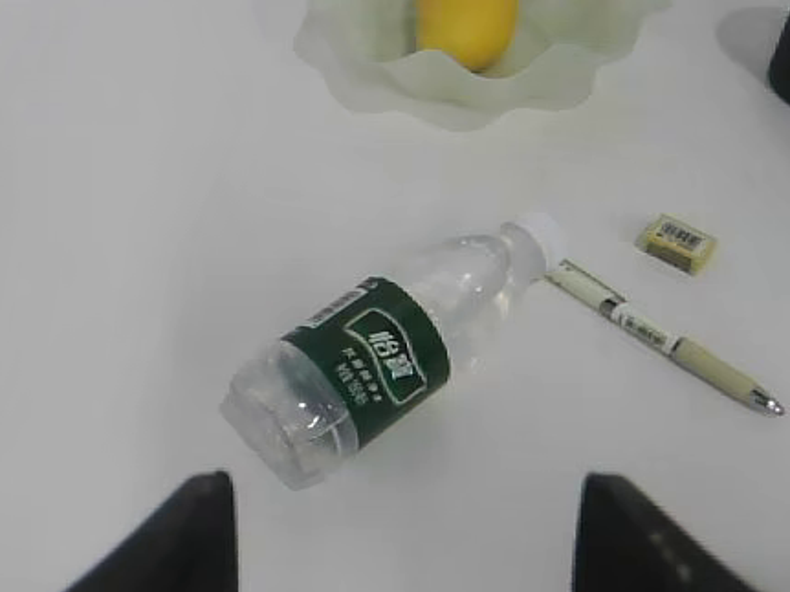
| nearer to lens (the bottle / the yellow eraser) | bottle |
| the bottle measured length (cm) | 18 |
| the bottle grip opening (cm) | 6 |
